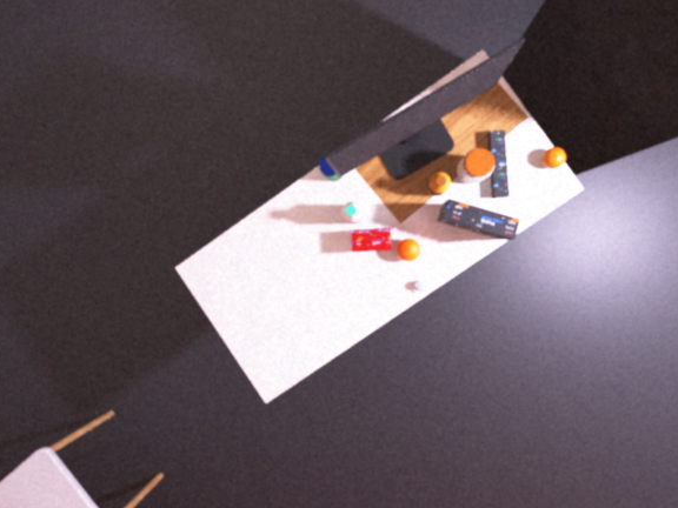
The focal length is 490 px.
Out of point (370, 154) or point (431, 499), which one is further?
point (431, 499)

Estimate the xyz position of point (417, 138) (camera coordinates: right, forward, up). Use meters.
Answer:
(0.244, 1.503, 0.361)

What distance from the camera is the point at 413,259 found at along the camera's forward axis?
57.88 inches

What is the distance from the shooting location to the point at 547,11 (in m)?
1.477

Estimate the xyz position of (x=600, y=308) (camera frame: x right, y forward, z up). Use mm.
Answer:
(1164, 2140, -242)

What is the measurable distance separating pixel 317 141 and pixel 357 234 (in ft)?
3.056

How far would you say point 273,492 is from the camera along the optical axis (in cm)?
230.7

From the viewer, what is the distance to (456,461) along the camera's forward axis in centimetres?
221.8

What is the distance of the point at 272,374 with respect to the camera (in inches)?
61.96

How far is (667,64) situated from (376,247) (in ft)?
2.878

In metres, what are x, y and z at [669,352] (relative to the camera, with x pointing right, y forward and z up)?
(1.451, 2.114, -0.431)

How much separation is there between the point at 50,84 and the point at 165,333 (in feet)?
4.391

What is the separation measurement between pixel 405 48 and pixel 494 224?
1228 mm

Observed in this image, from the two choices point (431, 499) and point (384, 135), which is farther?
point (431, 499)

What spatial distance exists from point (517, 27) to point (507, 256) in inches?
40.72

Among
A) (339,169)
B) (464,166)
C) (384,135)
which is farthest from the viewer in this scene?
(464,166)

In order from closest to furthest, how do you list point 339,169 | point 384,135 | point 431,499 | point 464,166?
point 384,135, point 339,169, point 464,166, point 431,499

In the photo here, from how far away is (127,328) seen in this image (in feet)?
7.759

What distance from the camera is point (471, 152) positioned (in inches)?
53.34

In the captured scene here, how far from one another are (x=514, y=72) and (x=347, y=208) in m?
1.078

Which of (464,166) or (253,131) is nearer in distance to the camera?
(464,166)

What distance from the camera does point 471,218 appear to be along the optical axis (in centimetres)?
134.3

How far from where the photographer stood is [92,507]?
1913 mm
